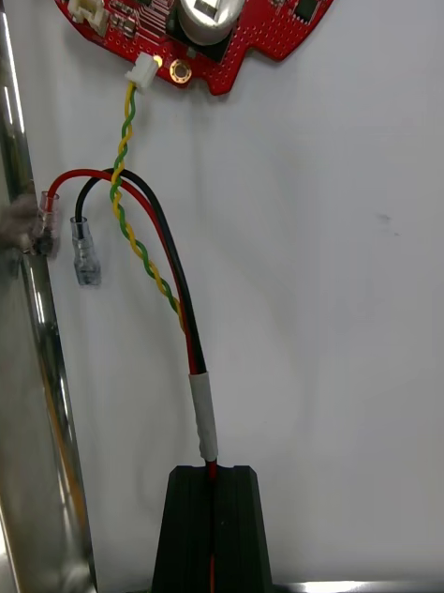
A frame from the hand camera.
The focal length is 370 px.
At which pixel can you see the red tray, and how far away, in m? I don't see a red tray.
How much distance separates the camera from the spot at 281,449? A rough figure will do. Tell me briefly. About 0.14 m from the camera.
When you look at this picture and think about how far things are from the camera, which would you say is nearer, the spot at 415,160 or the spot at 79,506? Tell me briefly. The spot at 415,160 is closer.
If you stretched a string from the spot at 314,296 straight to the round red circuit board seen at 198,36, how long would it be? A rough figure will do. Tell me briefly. ~0.08 m
